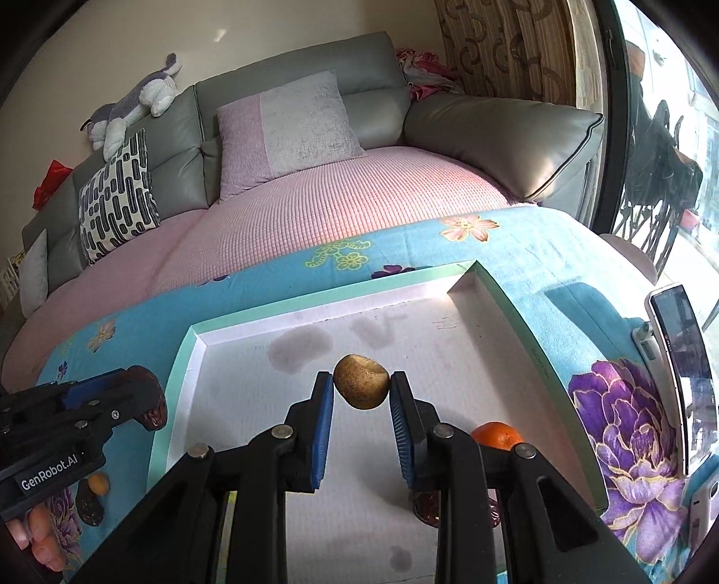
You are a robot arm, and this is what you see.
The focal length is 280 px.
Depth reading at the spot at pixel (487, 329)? Estimated at 8.4 in.
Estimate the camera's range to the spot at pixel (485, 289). About 9.0 in from the camera.
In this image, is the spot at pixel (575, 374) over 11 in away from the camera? No.
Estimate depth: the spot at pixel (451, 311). Looks like 9.3 in.
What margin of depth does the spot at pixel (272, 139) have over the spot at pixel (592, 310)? I'd say 15.9 in.
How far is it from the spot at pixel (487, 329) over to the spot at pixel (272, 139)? Best guess: 27.1 in.
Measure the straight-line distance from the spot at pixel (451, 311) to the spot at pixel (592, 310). 5.8 in or so.
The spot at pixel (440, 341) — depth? About 8.5 in.
